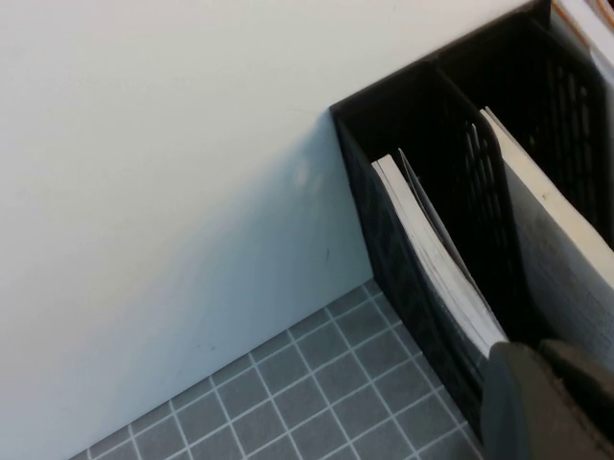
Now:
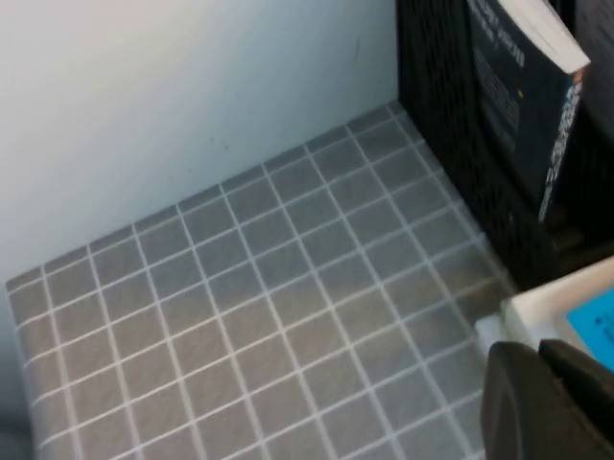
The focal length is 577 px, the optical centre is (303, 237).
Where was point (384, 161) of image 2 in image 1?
[364, 345]
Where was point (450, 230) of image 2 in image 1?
[434, 418]
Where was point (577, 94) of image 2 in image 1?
hidden
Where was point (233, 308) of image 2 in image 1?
out of view
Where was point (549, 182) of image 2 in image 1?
hidden
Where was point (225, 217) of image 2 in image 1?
[217, 413]
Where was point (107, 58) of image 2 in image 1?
[96, 315]
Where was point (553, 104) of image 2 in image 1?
hidden
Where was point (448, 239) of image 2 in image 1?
[433, 427]
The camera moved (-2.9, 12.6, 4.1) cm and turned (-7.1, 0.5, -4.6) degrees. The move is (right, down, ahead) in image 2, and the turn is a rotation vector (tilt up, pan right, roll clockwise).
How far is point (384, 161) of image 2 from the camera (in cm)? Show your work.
Match in image 1: (364, 345)
Lens distortion: small
With the camera's turn undone = (364, 345) rotated by (7.1, -0.5, 4.6) degrees = (352, 277)
Shift in y = 277 - 161 = 116 px
Pixels from centre = 277 - 237 = 40 px
Depth = (focal length · move down - pixels from centre · move ahead) / shift = (577 · 12.6 - 40 · 4.1) / 116 = (7270.2 - 164) / 116 = 7106.2 / 116 = 61.3 cm
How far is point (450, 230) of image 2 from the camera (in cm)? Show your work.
Match in image 1: (434, 418)
Lens distortion: small
With the camera's turn undone = (434, 418) rotated by (7.1, -0.5, 4.6) degrees = (413, 351)
Shift in y = 351 - 230 = 121 px
Pixels from centre = 351 - 237 = 114 px
Depth = (focal length · move down - pixels from centre · move ahead) / shift = (577 · 12.6 - 114 · 4.1) / 121 = (7270.2 - 467.4) / 121 = 6802.8 / 121 = 56.2 cm
